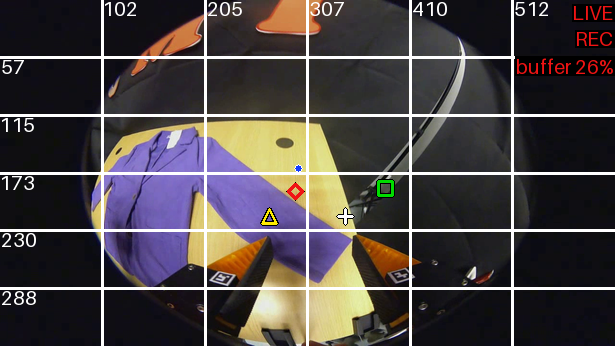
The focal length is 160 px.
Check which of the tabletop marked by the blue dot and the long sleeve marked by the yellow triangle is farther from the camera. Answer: the tabletop
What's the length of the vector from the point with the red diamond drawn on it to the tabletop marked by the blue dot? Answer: I get 8.5 centimeters.
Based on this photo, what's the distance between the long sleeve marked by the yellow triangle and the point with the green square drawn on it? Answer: Roughly 72.3 centimeters in a straight line.
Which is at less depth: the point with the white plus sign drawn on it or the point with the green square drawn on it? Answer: The point with the white plus sign drawn on it sits closer.
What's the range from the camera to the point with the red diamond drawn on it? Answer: 34.7 centimeters, roughly.
